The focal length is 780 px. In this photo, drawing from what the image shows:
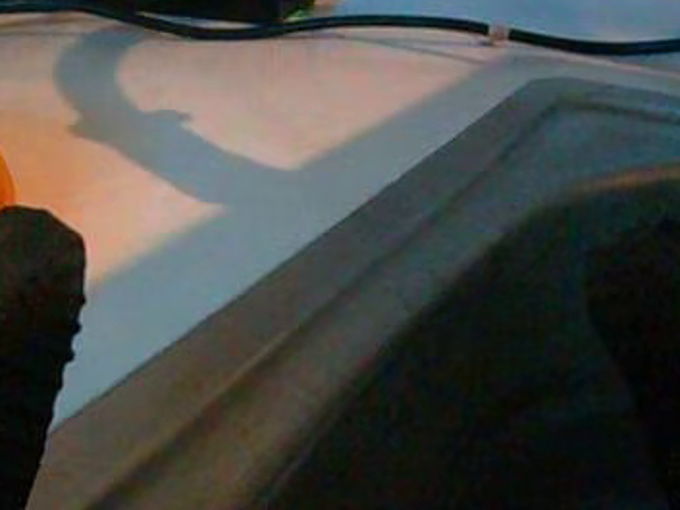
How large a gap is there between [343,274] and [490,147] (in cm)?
9.8

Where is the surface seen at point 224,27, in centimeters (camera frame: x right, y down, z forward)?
(-5.6, -11.0, 36.5)

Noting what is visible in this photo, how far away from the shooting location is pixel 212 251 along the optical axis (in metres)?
0.20

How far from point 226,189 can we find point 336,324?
0.247 ft

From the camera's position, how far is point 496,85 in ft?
1.04

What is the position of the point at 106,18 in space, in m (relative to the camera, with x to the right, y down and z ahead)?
(-0.121, -0.123, 0.387)

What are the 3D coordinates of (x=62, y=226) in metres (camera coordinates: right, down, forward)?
(-0.035, -0.004, 0.096)

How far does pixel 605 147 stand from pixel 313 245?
0.409 feet

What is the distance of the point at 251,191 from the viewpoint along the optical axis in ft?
0.75

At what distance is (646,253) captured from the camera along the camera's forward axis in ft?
0.31

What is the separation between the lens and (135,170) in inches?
9.35

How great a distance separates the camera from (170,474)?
13.0 cm

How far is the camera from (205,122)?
27.5 cm

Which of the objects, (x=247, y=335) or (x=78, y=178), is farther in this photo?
(x=78, y=178)

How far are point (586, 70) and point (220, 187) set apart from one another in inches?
7.31

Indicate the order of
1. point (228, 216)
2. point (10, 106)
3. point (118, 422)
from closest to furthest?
point (118, 422) < point (228, 216) < point (10, 106)

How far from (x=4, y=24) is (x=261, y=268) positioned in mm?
277

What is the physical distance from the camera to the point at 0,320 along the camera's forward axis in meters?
0.08

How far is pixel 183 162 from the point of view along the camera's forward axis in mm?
244

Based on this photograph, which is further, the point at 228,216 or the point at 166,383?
the point at 228,216

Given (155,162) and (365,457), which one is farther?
(155,162)

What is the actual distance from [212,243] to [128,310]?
0.04m

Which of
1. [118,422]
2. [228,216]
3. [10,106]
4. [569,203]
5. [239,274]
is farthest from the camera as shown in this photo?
[10,106]
